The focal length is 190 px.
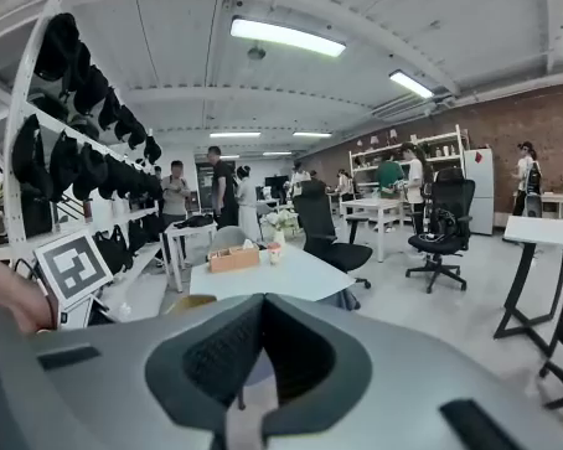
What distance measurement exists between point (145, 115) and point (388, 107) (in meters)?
5.425

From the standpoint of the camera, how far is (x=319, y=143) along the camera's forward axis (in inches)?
212.99

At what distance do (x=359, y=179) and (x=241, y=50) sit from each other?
14.711ft

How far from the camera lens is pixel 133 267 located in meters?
1.206

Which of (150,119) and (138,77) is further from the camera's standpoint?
(150,119)

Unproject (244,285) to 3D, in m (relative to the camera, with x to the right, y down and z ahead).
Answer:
(-0.177, 0.304, 0.906)

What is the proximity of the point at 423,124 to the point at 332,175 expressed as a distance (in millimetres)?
2836

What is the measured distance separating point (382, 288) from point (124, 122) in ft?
8.952

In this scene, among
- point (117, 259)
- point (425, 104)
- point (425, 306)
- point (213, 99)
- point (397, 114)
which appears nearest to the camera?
point (117, 259)

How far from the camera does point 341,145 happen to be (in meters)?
5.260

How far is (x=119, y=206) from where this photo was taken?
1836 mm

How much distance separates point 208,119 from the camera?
3829 millimetres

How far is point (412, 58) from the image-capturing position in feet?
5.622

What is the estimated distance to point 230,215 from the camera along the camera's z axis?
2520mm

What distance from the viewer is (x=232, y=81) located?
2.450 metres

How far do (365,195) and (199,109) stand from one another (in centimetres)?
461.8

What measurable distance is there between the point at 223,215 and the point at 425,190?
265.4 centimetres

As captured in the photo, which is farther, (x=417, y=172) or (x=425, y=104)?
(x=425, y=104)

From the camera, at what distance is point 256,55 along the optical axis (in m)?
1.463

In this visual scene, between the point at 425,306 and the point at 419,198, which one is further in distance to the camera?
the point at 419,198

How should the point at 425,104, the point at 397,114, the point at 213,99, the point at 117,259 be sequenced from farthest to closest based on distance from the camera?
the point at 397,114 → the point at 425,104 → the point at 213,99 → the point at 117,259

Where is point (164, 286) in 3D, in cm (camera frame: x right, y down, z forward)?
(-130.6, 73.4, 186.4)

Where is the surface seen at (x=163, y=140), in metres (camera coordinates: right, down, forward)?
(-3.208, -2.245, 4.175)
